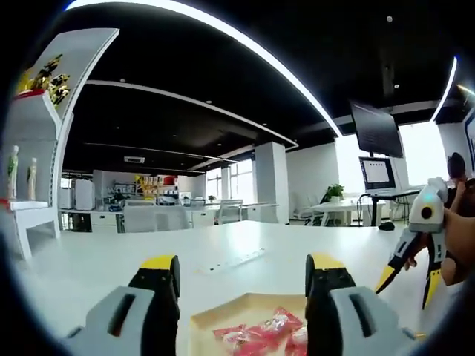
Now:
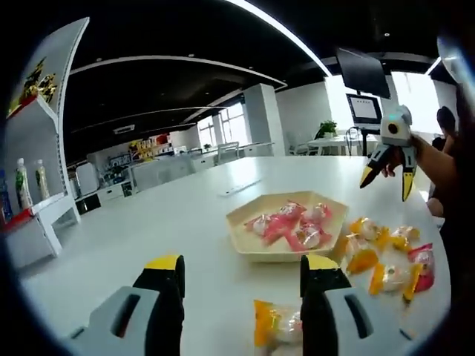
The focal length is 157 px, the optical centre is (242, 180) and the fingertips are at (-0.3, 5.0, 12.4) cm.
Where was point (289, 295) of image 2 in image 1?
out of view
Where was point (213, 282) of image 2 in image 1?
out of view
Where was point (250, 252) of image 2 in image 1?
out of view
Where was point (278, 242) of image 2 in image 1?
out of view
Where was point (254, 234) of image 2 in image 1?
[222, 350]
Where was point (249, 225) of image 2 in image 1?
[219, 335]
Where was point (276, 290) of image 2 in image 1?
out of view
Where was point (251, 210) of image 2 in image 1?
[227, 312]
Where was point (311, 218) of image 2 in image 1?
[300, 345]
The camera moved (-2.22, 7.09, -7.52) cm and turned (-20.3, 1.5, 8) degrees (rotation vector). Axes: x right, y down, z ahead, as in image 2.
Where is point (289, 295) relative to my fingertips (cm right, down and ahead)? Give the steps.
Match in image 1: out of view, so can't triangulate
Depth: about 12.8 cm
Right of the camera: about 5.0 cm
Down from the camera: about 12.3 cm
Offset = (right, down, depth) - fingertips = (5.0, 12.3, 12.8) - (-0.3, 5.0, 12.4) = (5.3, 7.3, 0.4) cm
If I closed now, would that point be between the fingertips? no
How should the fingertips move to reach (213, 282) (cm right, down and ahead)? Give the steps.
Match in image 1: out of view, so can't triangulate
Depth: about 16.6 cm
Right of the camera: about -3.7 cm
Down from the camera: about 12.8 cm
Offset = (right, down, depth) - fingertips = (-3.7, 12.8, 16.6) - (-0.3, 5.0, 12.4) = (-3.4, 7.8, 4.2) cm
If I closed now, would that point be between the fingertips? no
